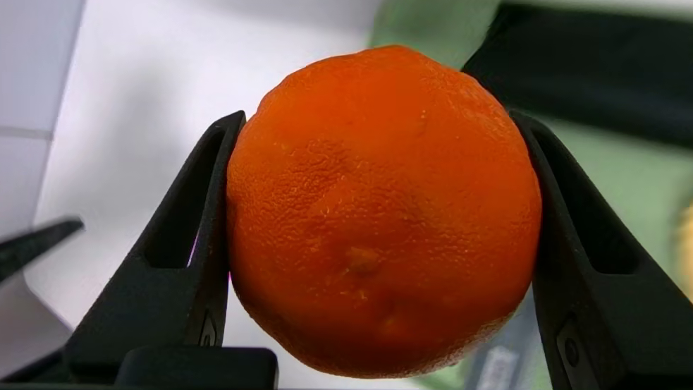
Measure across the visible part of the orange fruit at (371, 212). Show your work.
Real size ≈ 6.0 cm
Endpoints: (227, 216), (541, 208)
Apparent size = √((541 − 227)² + (216 − 208)²) = 314 px
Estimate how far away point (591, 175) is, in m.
0.27
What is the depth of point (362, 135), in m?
0.08
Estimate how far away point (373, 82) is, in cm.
9.0
